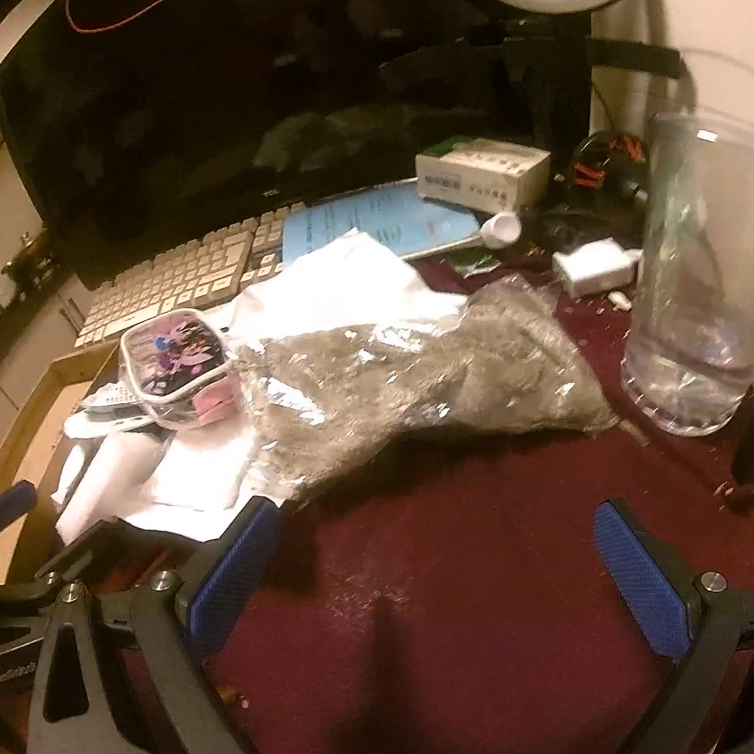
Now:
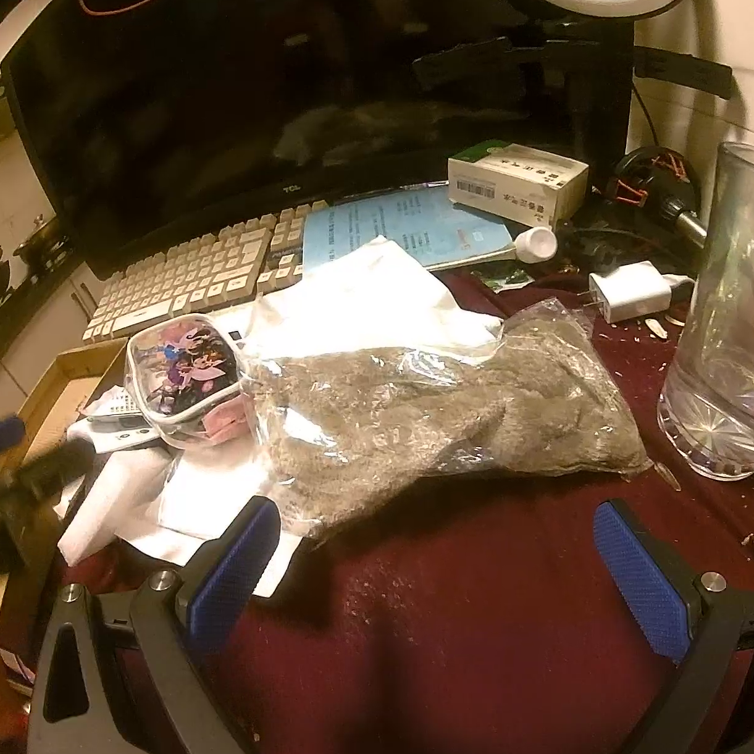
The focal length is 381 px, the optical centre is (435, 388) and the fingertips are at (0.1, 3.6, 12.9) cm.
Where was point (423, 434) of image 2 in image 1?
[391, 394]
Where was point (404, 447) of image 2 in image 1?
[373, 405]
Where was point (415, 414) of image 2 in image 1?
[383, 378]
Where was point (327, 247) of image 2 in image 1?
[305, 245]
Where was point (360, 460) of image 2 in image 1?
[335, 422]
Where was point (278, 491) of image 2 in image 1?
[263, 458]
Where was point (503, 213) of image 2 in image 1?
[469, 203]
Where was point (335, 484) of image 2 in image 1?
[313, 446]
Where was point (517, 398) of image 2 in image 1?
[477, 359]
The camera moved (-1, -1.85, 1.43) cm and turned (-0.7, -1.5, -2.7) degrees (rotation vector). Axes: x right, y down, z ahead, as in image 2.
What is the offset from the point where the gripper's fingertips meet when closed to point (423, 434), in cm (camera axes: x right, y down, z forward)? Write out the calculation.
Match in image 1: (391, 394)
Lens distortion: small
With the camera's turn undone = (391, 394) rotated by (0.7, 1.5, 2.7) degrees = (401, 387)
Shift in y = 387 − 434 = -47 px
Pixels from centre = 387 − 388 = -1 px
Depth = (focal length × move down − pixels from centre × move ahead) ÷ shift = (381 × (-1.85) − (-1) × 1.43) ÷ (-47) = (-704.85 − (-1.43)) ÷ (-47) = -703.42 ÷ (-47) = 15.0 cm
Right of the camera = (x − centre x) × depth ÷ focal length = (423 − 435) × 15.0 ÷ 381 = -0.5 cm
Down from the camera = (y − centre y) × depth ÷ focal length = (434 − 388) × 15.0 ÷ 381 = 1.8 cm
Offset = (right, down, depth) − fingertips = (-0.5, 1.8, 15.0) − (0.1, 3.6, 12.9) = (-0.6, -1.8, 2.1) cm
Would the fingertips close on that exact spot? no
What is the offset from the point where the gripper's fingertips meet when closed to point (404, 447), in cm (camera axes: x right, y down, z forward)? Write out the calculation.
Match in image 1: (373, 405)
Lens distortion: small
With the camera's turn undone = (373, 405) rotated by (0.7, 1.5, 2.7) degrees = (383, 398)
Shift in y = 398 − 447 = -49 px
Pixels from centre = 398 − 388 = 10 px
Depth = (focal length × move down − pixels from centre × move ahead) ÷ shift = (381 × (-1.85) − 10 × 1.43) ÷ (-49) = (-704.85 − 14.3) ÷ (-49) = -719.15 ÷ (-49) = 14.7 cm
Right of the camera = (x − centre x) × depth ÷ focal length = (404 − 435) × 14.7 ÷ 381 = -1.2 cm
Down from the camera = (y − centre y) × depth ÷ focal length = (447 − 388) × 14.7 ÷ 381 = 2.3 cm
Offset = (right, down, depth) − fingertips = (-1.2, 2.3, 14.7) − (0.1, 3.6, 12.9) = (-1.3, -1.3, 1.8) cm
Would the fingertips close on that exact spot? no
